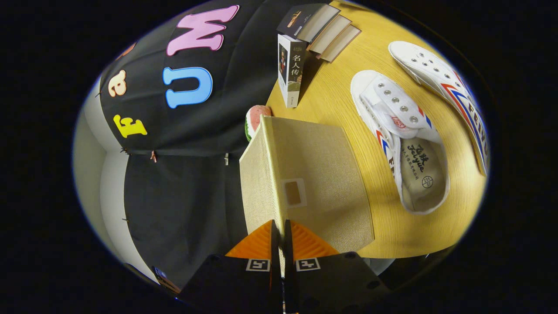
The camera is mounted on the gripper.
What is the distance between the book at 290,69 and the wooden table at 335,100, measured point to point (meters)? Approximately 0.149m.
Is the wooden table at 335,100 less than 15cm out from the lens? No.
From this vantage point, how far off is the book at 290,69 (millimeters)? Approximately 294mm.
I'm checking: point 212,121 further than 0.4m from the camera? Yes.
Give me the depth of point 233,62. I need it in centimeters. Approximately 53.1cm.
